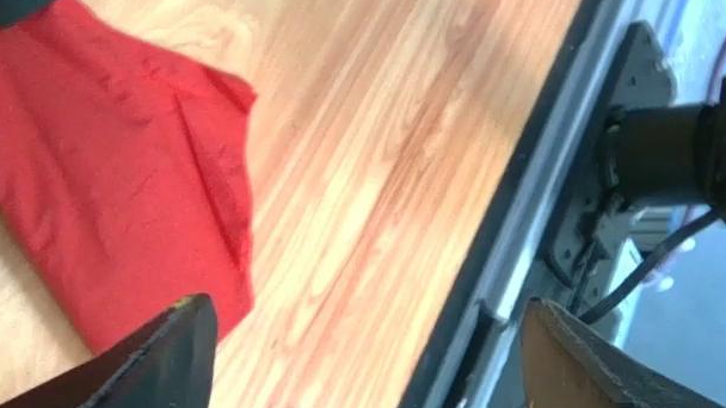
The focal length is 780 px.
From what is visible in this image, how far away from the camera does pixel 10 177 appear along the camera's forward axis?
9.36 inches

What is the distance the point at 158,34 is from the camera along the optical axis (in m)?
0.277

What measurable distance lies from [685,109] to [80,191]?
0.350m

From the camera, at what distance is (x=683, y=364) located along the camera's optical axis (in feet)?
1.905

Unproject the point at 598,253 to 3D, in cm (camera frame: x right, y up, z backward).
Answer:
(14.5, -3.1, -47.4)

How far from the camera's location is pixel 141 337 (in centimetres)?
12.0

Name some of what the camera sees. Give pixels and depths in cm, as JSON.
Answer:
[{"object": "napkin", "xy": [81, 142], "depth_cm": 25.4}]

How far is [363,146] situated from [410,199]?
39 mm

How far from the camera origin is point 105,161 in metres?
0.259

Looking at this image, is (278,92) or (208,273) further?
(278,92)

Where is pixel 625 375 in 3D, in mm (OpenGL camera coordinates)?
(35, -23, -103)

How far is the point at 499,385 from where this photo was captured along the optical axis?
41.3cm

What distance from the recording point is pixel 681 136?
445mm

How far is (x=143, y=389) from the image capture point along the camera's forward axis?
103 millimetres

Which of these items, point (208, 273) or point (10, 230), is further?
point (208, 273)

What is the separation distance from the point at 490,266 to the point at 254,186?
0.163 meters

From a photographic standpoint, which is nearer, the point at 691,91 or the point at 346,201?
the point at 346,201

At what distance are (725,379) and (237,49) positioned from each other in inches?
20.91
